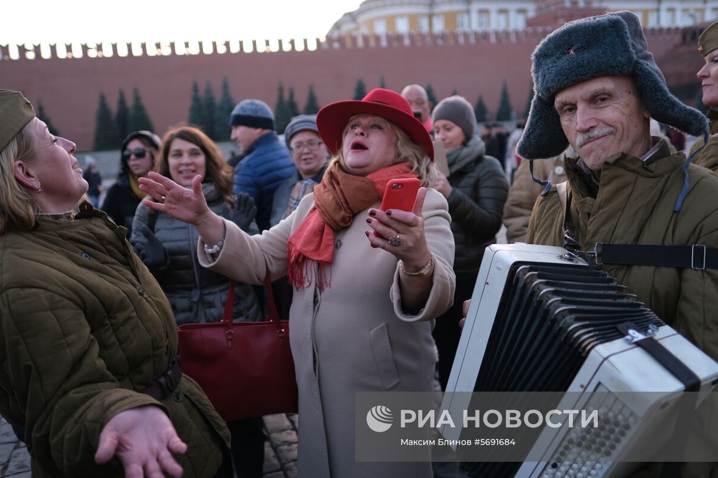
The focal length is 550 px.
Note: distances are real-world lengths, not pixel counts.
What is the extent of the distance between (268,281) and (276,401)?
54 centimetres

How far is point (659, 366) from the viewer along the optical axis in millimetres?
1231

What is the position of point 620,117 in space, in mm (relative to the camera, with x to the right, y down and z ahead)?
(774, -359, 1643)

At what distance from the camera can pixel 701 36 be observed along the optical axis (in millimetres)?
2851

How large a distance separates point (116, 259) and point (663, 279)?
5.49ft

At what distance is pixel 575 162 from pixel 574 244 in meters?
0.28

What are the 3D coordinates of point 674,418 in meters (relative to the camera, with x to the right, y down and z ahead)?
(0.78, 0.44, 1.36)

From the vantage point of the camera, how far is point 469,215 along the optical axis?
3610 mm

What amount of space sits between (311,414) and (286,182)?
7.93 feet

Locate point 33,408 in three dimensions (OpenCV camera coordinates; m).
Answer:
(-0.87, 0.45, 1.46)

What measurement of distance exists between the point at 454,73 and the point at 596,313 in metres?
33.9

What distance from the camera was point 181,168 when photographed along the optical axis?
11.5 feet

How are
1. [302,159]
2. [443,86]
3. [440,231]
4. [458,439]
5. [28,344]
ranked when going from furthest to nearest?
[443,86]
[302,159]
[440,231]
[458,439]
[28,344]

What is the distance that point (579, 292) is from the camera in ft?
4.86

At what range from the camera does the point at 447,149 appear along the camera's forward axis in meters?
4.20

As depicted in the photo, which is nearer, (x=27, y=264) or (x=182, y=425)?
(x=27, y=264)

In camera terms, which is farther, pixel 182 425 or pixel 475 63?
pixel 475 63

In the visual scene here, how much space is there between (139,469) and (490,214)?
2.91 meters

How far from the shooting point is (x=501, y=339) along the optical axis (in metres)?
1.64

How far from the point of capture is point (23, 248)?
62.0 inches

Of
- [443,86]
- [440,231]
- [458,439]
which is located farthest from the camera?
[443,86]

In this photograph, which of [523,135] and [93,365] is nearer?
[93,365]

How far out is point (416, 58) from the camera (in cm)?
3270
